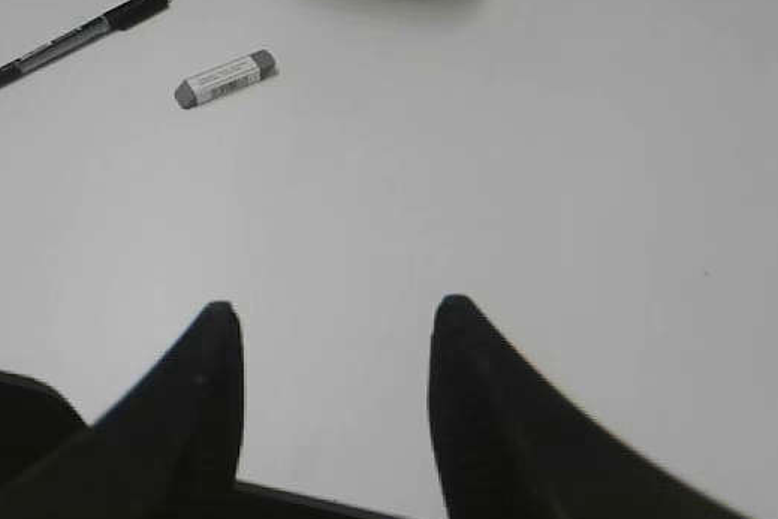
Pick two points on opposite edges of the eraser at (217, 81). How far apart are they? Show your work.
Real size ≈ 6.6 cm
Edges: (177, 98), (274, 59)
Size in pixels = √((274 - 177)² + (98 - 59)²) = 105 px
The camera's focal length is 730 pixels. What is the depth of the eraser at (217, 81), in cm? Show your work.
Depth = focal length × real size / size in pixels = 730 × 6.6 / 105 = 45.9 cm
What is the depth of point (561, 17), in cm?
52.1
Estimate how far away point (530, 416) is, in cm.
8.3
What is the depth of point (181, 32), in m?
0.488
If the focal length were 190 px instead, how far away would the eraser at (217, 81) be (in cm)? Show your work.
Depth = focal length × real size / size in pixels = 190 × 6.6 / 105 = 11.9 cm
